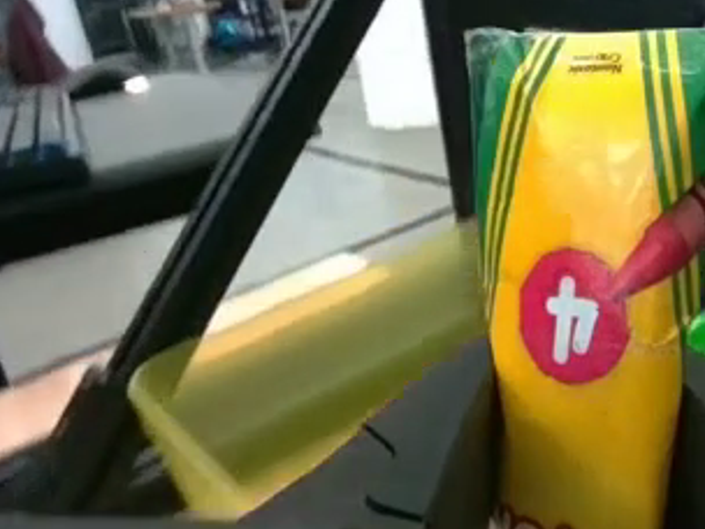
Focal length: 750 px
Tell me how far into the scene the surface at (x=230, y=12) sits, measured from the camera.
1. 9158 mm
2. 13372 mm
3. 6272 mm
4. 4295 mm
4. 4295 mm

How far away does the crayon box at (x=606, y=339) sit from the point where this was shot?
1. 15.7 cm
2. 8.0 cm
2. 8.0 cm

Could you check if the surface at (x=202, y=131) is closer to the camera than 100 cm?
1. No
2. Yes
2. Yes

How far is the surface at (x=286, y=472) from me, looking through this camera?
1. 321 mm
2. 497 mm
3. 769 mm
1. 321 mm

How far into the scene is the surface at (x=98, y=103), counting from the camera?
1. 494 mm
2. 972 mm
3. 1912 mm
2. 972 mm

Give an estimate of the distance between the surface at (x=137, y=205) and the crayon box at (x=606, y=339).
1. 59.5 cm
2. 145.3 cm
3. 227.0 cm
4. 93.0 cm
1. 59.5 cm

